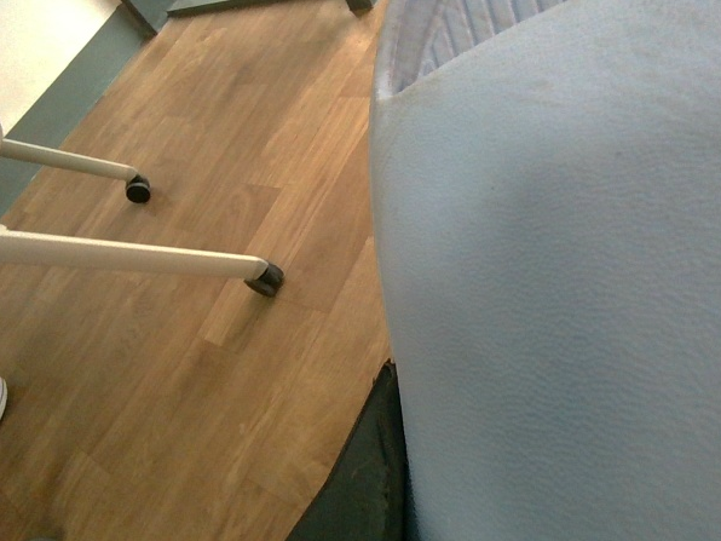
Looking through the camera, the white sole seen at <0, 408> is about 910 mm away.
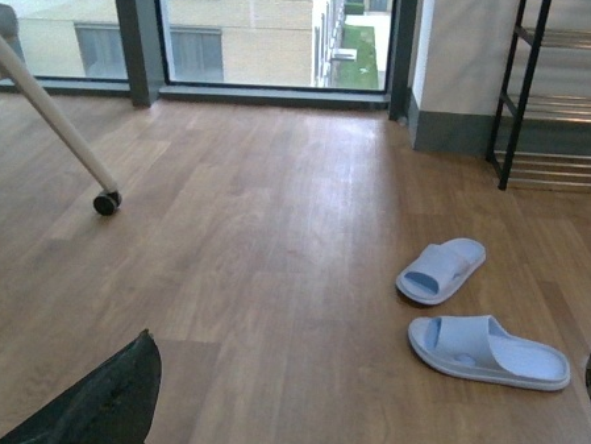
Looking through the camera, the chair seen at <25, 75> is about 932 mm away.
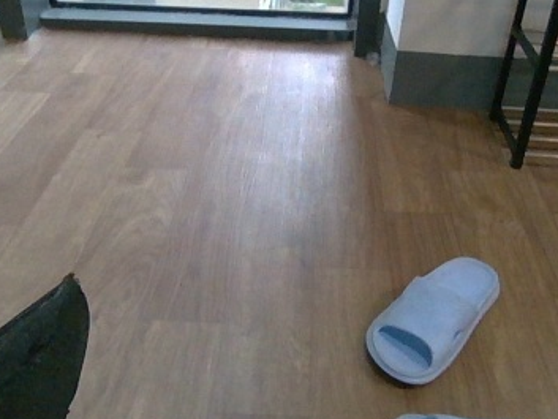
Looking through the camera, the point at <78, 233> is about 920 mm away.
